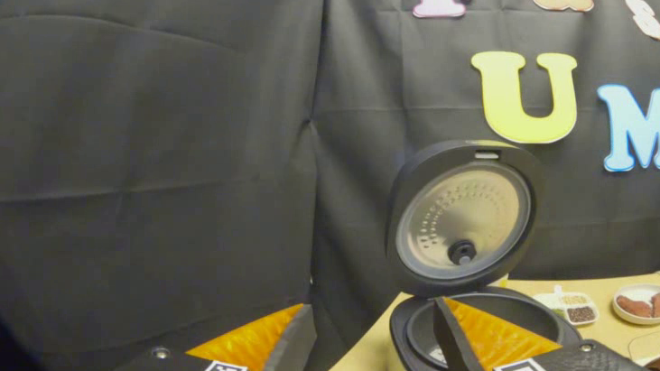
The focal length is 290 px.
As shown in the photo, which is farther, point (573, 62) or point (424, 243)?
point (573, 62)

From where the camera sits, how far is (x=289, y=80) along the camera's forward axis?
87.9 cm

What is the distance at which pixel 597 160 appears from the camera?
59.7 centimetres

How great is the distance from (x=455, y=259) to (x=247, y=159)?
59.8cm

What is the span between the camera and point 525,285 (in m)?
0.607

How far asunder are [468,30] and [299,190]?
0.829m

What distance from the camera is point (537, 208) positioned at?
34.4cm

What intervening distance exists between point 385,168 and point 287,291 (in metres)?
0.548

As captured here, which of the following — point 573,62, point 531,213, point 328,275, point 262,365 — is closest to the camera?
point 262,365

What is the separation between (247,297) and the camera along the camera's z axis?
2.463 ft

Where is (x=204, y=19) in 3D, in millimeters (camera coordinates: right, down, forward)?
(-365, -489, 606)

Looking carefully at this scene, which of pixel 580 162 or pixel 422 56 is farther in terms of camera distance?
pixel 422 56

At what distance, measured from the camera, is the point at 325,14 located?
3.149 ft

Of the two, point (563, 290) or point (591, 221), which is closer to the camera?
point (563, 290)

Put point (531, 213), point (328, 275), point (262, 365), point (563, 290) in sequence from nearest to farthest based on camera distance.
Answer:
point (262, 365), point (531, 213), point (563, 290), point (328, 275)

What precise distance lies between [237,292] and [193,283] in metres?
0.138

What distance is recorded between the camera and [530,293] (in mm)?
557

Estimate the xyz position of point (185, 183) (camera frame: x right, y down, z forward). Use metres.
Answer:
(-0.346, 0.002, 0.628)

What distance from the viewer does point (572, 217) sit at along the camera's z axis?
64.9cm

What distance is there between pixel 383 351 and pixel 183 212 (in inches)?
21.50

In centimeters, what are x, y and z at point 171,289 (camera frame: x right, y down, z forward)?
(-39.0, 28.5, 57.8)

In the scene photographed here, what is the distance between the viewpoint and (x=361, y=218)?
94.6 cm

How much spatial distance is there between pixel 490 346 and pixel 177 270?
0.687 metres
